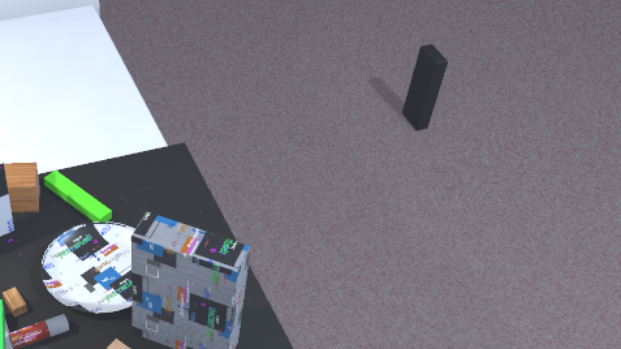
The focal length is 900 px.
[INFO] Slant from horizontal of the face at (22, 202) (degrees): 90
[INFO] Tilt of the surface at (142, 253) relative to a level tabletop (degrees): 90
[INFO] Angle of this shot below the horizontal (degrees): 43
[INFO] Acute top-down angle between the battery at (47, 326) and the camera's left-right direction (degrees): 31
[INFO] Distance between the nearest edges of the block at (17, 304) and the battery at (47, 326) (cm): 3.0
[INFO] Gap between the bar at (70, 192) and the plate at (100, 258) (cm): 0.7
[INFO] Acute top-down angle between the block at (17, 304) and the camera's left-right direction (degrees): 52
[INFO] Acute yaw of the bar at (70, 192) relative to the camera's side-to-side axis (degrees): 37
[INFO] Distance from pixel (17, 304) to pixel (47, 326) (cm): 5.5
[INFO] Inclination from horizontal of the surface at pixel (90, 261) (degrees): 0
